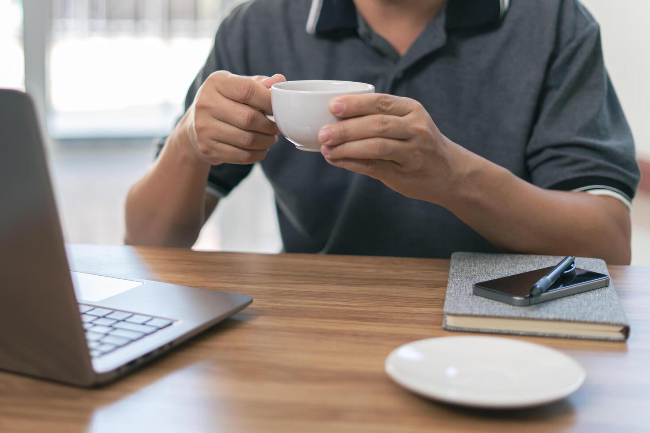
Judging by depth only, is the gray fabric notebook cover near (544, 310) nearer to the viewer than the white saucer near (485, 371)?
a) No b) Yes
a
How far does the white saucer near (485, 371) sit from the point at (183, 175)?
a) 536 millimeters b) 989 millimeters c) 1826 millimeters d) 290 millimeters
a
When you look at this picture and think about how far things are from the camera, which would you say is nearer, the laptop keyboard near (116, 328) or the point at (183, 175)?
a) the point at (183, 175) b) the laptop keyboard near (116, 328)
b
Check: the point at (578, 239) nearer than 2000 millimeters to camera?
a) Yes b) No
a
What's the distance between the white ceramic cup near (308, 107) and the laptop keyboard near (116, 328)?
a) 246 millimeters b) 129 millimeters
a
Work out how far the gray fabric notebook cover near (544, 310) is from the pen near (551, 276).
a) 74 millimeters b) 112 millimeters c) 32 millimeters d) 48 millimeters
d
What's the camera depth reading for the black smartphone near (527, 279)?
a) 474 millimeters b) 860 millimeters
b
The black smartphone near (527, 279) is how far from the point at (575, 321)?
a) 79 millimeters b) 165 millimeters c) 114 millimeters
a
